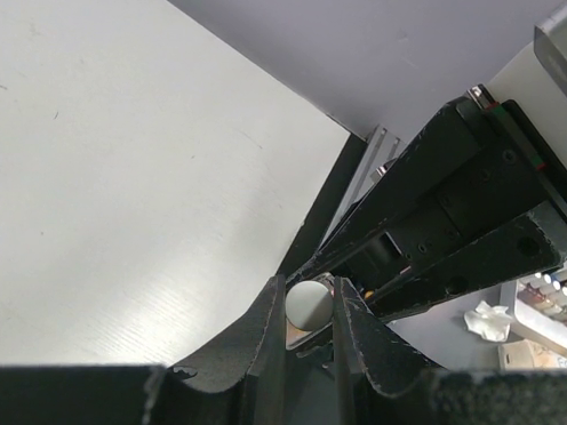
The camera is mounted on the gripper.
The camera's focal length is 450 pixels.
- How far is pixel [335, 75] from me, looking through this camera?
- 773mm.
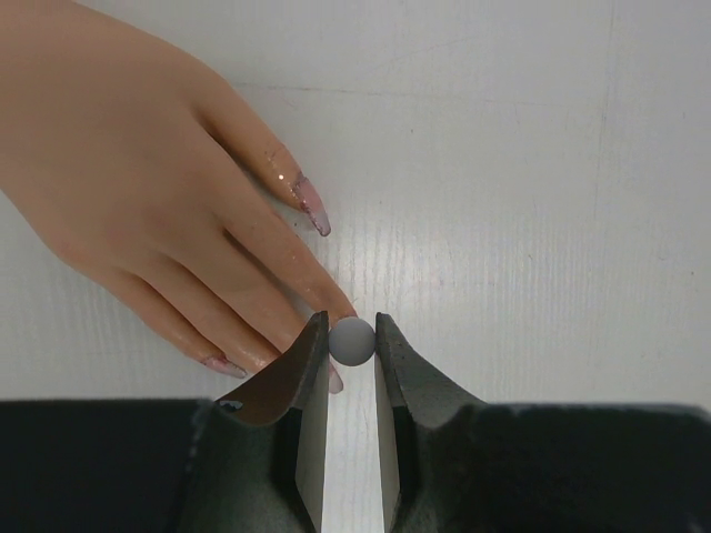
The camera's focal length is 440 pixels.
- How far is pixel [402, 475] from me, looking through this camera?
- 55mm.
